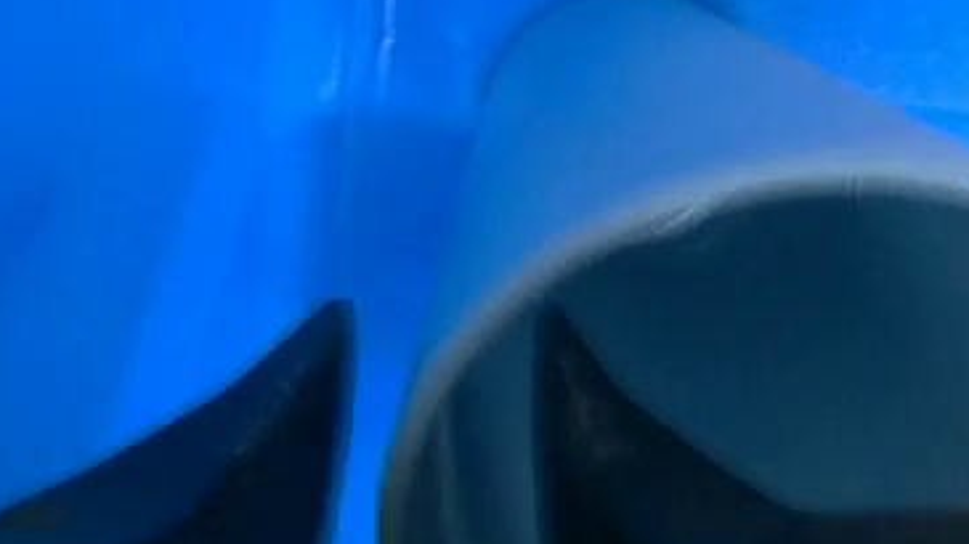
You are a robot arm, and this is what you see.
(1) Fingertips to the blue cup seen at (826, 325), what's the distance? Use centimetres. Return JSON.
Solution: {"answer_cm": 7}
